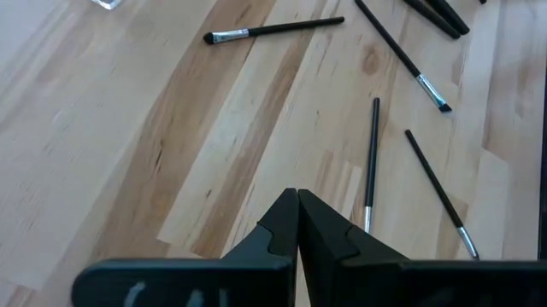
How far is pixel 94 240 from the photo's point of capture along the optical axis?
168mm

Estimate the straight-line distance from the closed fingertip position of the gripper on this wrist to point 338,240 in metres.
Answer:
0.044

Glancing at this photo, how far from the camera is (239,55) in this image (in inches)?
8.98

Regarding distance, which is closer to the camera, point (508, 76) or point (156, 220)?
point (156, 220)

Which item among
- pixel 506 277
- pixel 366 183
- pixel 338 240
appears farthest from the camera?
pixel 366 183

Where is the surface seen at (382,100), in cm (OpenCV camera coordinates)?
(10.4, -5.4, 26.7)

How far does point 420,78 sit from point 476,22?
0.145 m

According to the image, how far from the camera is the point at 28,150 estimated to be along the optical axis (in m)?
0.167

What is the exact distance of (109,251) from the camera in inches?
6.68

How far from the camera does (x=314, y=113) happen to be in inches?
9.40

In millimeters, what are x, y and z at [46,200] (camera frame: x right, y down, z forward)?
(-138, 27, 165)

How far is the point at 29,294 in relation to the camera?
0.503ft

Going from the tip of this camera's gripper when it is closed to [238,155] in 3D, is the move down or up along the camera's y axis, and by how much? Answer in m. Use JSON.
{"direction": "up", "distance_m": 0.019}

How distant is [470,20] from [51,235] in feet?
1.537

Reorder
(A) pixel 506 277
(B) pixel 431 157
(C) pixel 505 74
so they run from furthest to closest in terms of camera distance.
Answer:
1. (C) pixel 505 74
2. (B) pixel 431 157
3. (A) pixel 506 277

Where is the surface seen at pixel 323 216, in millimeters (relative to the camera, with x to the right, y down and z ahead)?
(14, 18, 81)

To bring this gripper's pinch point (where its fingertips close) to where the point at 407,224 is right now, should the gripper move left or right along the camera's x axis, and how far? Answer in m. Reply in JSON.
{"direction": "right", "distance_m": 0.107}

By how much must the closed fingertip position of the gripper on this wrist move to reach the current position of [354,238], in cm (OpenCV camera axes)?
(0.9, 0.1, -4.2)

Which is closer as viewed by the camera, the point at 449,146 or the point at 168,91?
the point at 168,91

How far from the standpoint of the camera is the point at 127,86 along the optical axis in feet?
0.637

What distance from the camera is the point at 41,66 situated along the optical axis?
179mm

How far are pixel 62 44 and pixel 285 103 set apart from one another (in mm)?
163

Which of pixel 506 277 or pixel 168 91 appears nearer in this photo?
pixel 506 277

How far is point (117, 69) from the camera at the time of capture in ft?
0.638

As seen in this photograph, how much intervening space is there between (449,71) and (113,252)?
36.1 centimetres

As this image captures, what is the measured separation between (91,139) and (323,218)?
0.559 ft

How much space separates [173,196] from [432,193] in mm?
231
